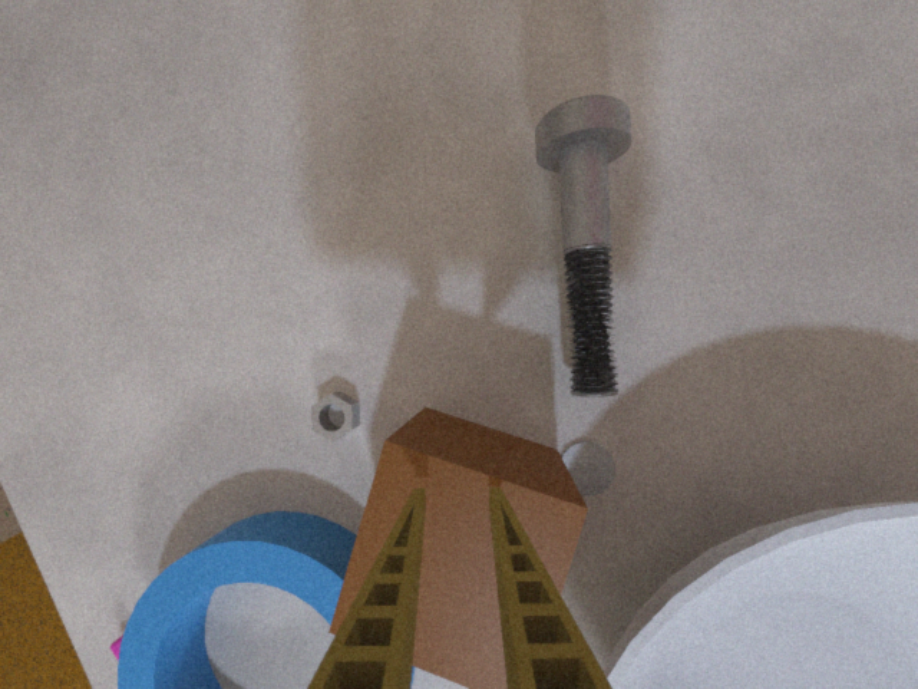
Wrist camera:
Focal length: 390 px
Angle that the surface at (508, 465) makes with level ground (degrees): 90°
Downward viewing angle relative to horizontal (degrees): 84°
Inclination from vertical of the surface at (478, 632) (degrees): 90°
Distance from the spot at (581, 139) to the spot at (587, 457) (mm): 108 millimeters
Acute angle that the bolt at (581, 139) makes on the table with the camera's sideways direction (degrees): 87°
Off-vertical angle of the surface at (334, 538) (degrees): 0°
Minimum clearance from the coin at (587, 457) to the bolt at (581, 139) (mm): 20 millimeters
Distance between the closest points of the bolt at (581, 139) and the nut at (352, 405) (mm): 80 millimeters
